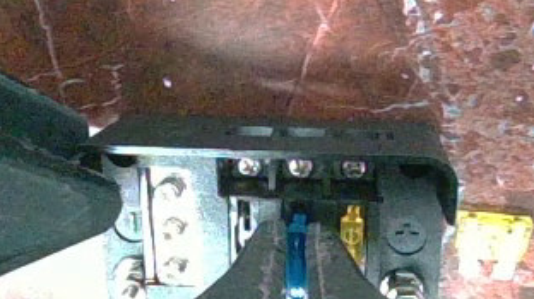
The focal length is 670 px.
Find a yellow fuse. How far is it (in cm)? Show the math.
Position in the image: (488, 236)
Opposite edges: (458, 242), (526, 249)
Apparent size = sqrt((526 - 458)^2 + (249 - 242)^2) = 68 px
Real size: about 1.8 cm
Depth = focal length * real size / apparent size = 670 * 1.8 / 68 = 17.7 cm
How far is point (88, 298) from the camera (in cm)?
19.6
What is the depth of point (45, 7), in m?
0.17
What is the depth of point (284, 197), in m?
0.15
